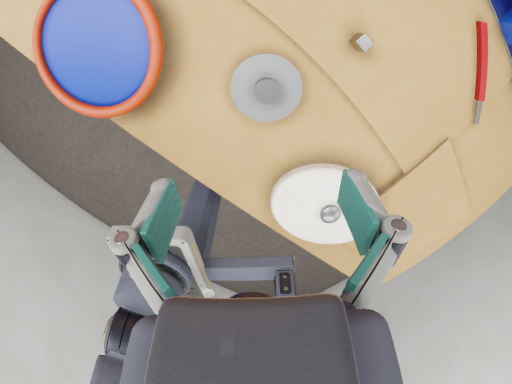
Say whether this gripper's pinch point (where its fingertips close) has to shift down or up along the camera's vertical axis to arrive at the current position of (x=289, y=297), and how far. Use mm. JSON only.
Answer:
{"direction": "down", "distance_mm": 19}

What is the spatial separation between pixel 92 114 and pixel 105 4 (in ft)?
0.659

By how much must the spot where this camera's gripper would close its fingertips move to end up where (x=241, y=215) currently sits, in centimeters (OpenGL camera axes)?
(-10.3, -16.6, -150.2)

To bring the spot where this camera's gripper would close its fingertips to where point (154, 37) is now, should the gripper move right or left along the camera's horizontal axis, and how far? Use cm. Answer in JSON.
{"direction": "left", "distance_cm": 15.3}

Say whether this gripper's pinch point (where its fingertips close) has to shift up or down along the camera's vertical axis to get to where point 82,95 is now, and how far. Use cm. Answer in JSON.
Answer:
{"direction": "up", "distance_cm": 18.0}

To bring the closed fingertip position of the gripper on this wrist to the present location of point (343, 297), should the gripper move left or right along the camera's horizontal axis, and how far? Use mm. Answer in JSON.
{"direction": "right", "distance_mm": 30}

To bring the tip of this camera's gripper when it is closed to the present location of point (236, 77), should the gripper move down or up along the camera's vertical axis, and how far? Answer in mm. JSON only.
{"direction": "up", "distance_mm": 183}

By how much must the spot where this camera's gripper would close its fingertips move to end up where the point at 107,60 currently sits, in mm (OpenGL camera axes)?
(-254, 222, -164)

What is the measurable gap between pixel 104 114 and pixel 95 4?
0.204 metres

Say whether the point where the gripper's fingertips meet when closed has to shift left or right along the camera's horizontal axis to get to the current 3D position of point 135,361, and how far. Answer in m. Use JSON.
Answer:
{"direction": "left", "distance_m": 0.031}

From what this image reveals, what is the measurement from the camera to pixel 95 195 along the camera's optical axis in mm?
1549

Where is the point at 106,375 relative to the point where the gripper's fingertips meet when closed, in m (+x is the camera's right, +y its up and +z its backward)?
(-0.186, -0.229, -0.050)

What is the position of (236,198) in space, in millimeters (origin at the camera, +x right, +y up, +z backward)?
(-43, -14, -522)

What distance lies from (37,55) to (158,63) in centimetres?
28.3

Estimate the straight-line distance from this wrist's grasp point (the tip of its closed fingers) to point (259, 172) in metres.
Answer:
0.346

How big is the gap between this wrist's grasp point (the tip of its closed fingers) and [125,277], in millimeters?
288

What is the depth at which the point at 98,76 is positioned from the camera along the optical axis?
0.316m

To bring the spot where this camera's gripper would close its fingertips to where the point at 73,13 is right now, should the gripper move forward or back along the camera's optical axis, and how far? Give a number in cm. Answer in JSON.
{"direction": "forward", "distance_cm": 9.9}

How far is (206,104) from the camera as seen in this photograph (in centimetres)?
39.3

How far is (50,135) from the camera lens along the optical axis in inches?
48.03
